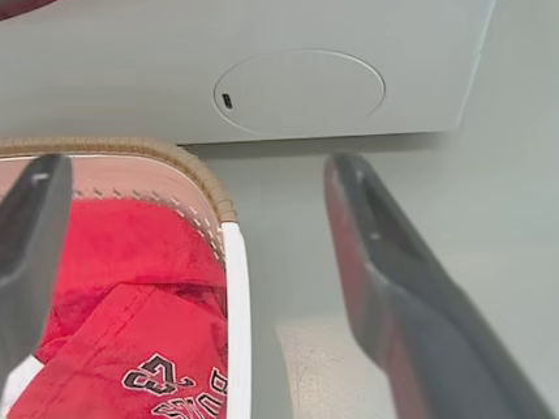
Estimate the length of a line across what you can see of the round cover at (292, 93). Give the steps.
Physical size: about 11.7 cm
Edge pixels: (214, 93), (385, 93)
Size in pixels = 385 - 214 = 171 px
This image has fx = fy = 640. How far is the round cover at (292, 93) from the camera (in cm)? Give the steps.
Depth = focal length * physical size / size in pixels = 640 * 11.7 / 171 = 43.8 cm
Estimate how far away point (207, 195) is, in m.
0.33
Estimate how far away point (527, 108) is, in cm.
50.3
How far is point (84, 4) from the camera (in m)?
0.36
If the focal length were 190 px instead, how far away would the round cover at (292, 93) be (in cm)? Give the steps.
Depth = focal length * physical size / size in pixels = 190 * 11.7 / 171 = 13.0 cm
